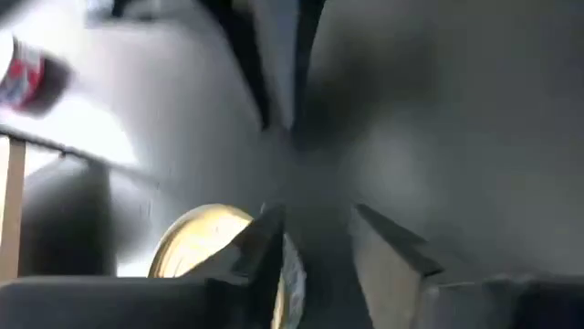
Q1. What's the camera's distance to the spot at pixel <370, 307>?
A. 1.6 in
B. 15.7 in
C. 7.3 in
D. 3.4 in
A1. D. 3.4 in

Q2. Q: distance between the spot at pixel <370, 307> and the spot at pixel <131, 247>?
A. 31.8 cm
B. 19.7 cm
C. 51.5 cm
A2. B. 19.7 cm

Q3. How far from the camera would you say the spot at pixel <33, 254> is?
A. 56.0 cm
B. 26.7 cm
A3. B. 26.7 cm

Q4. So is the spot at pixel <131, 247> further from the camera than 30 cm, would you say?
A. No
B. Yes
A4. A. No

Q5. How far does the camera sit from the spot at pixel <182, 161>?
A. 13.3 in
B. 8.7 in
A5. B. 8.7 in

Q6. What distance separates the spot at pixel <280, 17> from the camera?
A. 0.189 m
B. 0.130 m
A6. B. 0.130 m

